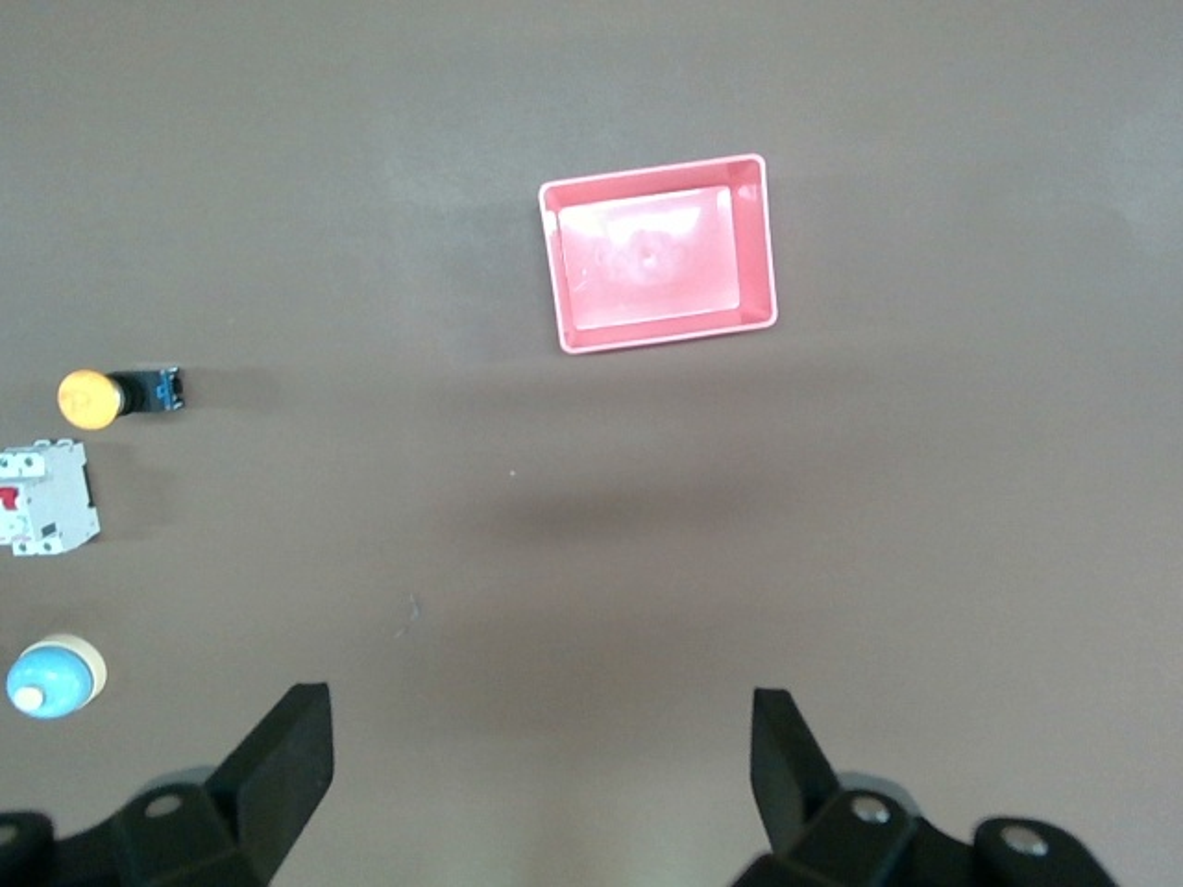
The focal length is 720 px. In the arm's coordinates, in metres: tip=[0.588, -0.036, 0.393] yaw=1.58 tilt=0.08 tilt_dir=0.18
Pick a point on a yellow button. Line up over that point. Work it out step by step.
Yellow button: at (89, 394)
Spot straight below the gripper: (569, 423)
Gap right in the picture ≈ -0.313 m
Gap up in the picture ≈ 0.036 m
Picture right, in the arm's axes = (cos(yaw), sin(yaw)) = (cos(1.58), sin(1.58)) = (-0.009, 1.000)
Picture up, in the arm's axes = (-sin(yaw), cos(yaw)) = (-1.000, -0.009)
Move = gap right * picture right + gap up * picture up = -0.313 * (-0.009, 1.000) + 0.036 * (-1.000, -0.009) = (-0.033, -0.313) m
Target = tip + move = (0.588, -0.036) + (-0.033, -0.313) = (0.555, -0.349) m
Length of the move = sqrt((-0.033)^2 + (-0.313)^2) = 0.315 m
Lined up before the move (within 0.02 m)? 0.315 >= 0.02, so no
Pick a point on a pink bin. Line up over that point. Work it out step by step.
Pink bin: at (666, 337)
Spot straight below the gripper: (569, 423)
Gap right in the picture ≈ 0.069 m
Gap up in the picture ≈ 0.067 m
Picture right, in the arm's axes = (cos(yaw), sin(yaw)) = (cos(1.58), sin(1.58)) = (-0.009, 1.000)
Picture up, in the arm's axes = (-sin(yaw), cos(yaw)) = (-1.000, -0.009)
Move = gap right * picture right + gap up * picture up = 0.069 * (-0.009, 1.000) + 0.067 * (-1.000, -0.009) = (-0.068, 0.068) m
Target = tip + move = (0.588, -0.036) + (-0.068, 0.068) = (0.520, 0.032) m
Length of the move = sqrt((-0.068)^2 + 0.068^2) = 0.096 m
Lined up before the move (within 0.02 m)? 0.096 >= 0.02, so no
